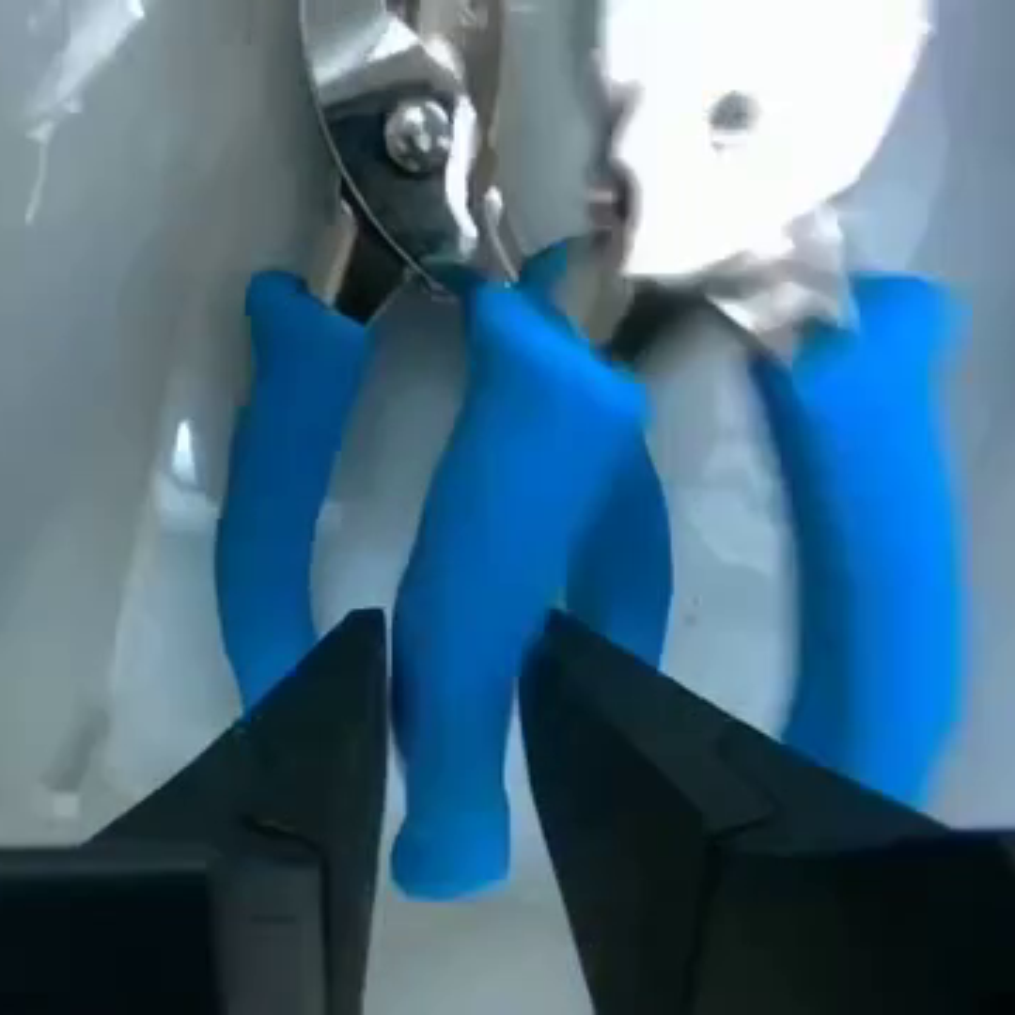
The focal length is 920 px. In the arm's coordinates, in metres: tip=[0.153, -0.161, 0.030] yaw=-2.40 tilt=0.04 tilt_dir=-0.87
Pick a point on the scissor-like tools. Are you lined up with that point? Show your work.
Scissor-like tools: pixel (570, 494)
Spot straight below the gripper: (468, 657)
Error right in the image ≈ 0.008 m
Error up in the image ≈ 0.024 m
Image right, in the arm's axes = (cos(yaw), sin(yaw)) = (cos(-2.40), sin(-2.40)) = (-0.737, -0.675)
Image up, in the arm's axes = (-sin(yaw), cos(yaw)) = (0.675, -0.737)
Move = error right × image right + error up × image up = 0.008 × (-0.737, -0.675) + 0.024 × (0.675, -0.737) = (0.010, -0.023) m
New position = tip + move = (0.153, -0.161) + (0.010, -0.023) = (0.163, -0.184) m
Length of the move = √(0.010² + (-0.023)²) = 0.025 m
Lined up (within 0.02 m)? 0.025 ≥ 0.02, so no
